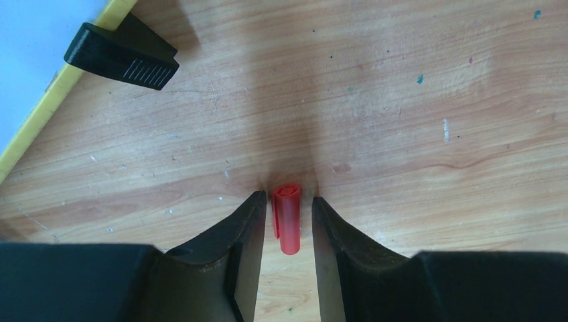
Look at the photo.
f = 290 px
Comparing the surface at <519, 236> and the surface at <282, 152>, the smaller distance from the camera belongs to the surface at <282, 152>.
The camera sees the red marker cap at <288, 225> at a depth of fifteen centimetres.
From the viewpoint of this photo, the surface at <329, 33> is eleven centimetres away.
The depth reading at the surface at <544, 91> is twelve centimetres.
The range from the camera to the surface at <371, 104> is thirteen centimetres.
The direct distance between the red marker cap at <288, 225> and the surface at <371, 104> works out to seven centimetres.
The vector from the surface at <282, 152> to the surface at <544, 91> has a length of twelve centimetres.
